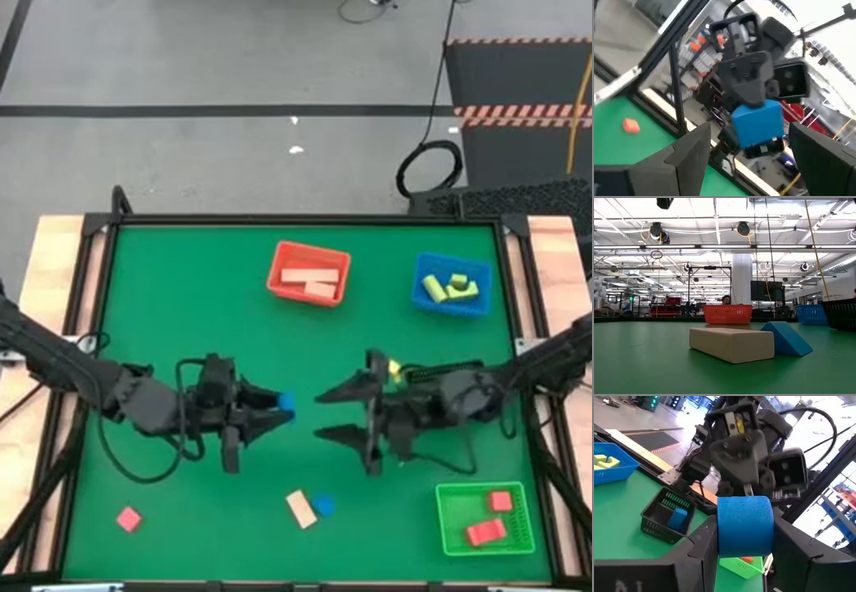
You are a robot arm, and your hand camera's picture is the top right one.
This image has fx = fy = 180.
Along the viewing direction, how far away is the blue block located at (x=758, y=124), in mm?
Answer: 140 mm
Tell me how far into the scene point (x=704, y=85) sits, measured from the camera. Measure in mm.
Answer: 3863 mm
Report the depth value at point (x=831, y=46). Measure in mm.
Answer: 3471 mm
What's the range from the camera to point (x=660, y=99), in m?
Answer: 0.703 m
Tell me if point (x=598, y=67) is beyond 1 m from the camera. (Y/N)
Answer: N
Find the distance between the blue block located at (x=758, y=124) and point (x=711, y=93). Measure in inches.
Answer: 149.1 in
